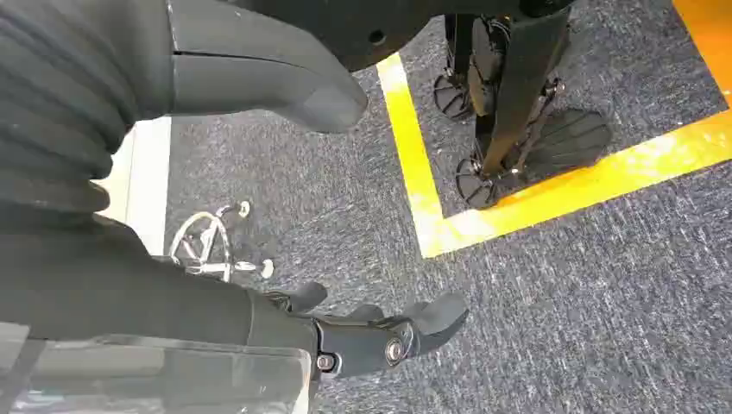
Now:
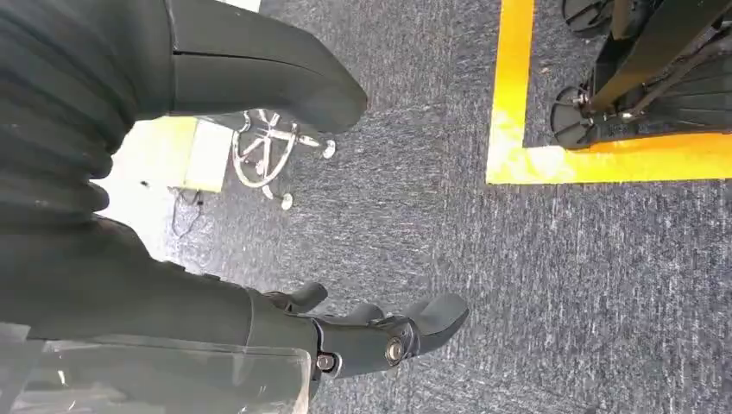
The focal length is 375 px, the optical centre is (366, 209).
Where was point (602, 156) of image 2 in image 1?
[509, 208]
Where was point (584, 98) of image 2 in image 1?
[478, 165]
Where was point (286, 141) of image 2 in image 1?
[222, 272]
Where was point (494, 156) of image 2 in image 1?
[422, 233]
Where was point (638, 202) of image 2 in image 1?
[552, 237]
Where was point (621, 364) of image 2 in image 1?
[601, 391]
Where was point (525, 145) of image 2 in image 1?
[445, 216]
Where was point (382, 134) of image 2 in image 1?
[315, 240]
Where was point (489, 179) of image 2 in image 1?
[424, 255]
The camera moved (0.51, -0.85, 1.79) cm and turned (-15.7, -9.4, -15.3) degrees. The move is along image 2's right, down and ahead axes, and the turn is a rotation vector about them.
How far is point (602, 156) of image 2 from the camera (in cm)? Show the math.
Match in image 1: (509, 208)
Lens distortion: small
Corrected for the turn = (509, 208) rotated by (15.7, 9.4, 15.3) degrees = (598, 151)
Shift in y = 151 - 156 = -5 px, too small to triangulate
Estimated depth ~ 52.4 cm
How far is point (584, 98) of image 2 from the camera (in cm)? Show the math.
Match in image 1: (478, 165)
Lens distortion: small
Corrected for the turn = (478, 165) rotated by (15.7, 9.4, 15.3) degrees = (582, 94)
Shift in y = 94 - 98 = -4 px, too small to triangulate
Estimated depth ~ 48.7 cm
